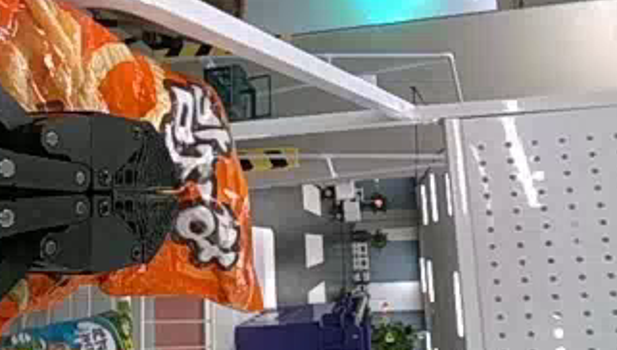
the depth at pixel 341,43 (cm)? approximately 225.7 cm
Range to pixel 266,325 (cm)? approximately 103.3 cm
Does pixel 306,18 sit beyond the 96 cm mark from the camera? yes
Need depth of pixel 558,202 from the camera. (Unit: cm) approximately 38.2 cm
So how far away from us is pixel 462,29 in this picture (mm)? approximately 2144 mm
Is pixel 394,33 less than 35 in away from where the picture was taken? no
